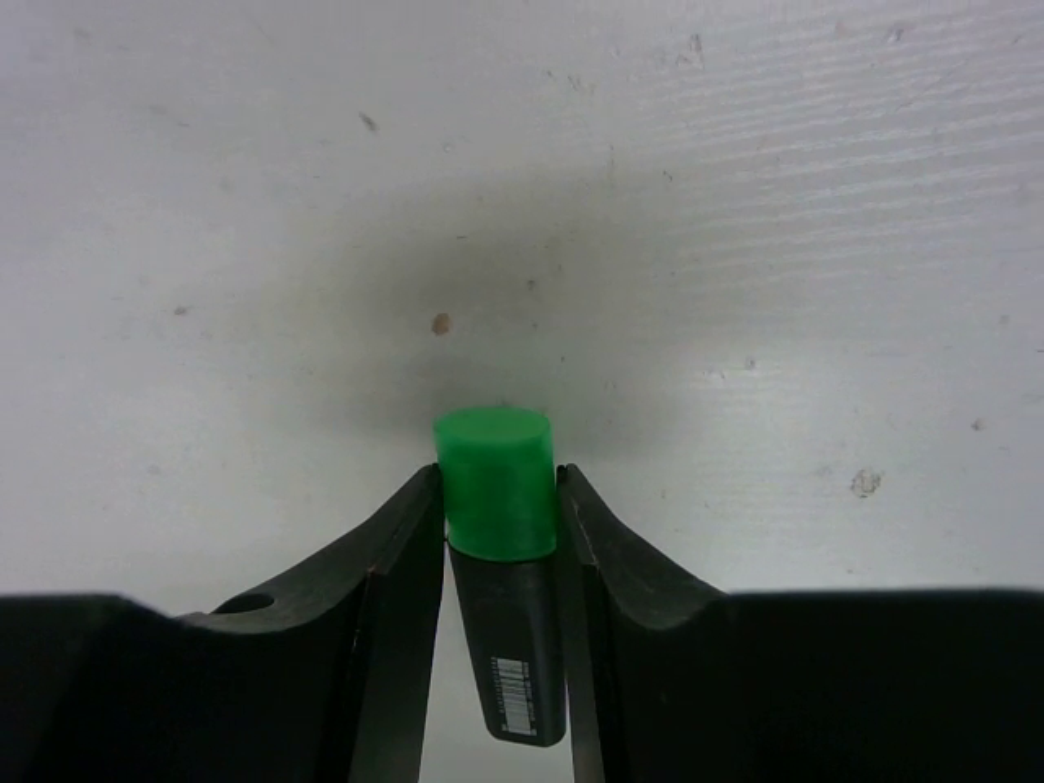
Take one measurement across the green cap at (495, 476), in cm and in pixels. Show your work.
Actual size: about 3.4 cm
Edges: (490, 408), (503, 559)
Apparent size = sqrt((503 - 490)^2 + (559 - 408)^2) = 152 px
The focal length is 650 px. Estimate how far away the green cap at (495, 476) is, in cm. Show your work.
Distance from the camera = focal length * actual size / apparent size = 650 * 3.4 / 152 = 14.5 cm
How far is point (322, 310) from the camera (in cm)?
15.4
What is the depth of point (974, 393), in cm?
13.6
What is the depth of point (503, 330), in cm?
14.8
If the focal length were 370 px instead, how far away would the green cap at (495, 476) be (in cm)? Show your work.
Distance from the camera = focal length * actual size / apparent size = 370 * 3.4 / 152 = 8.3 cm
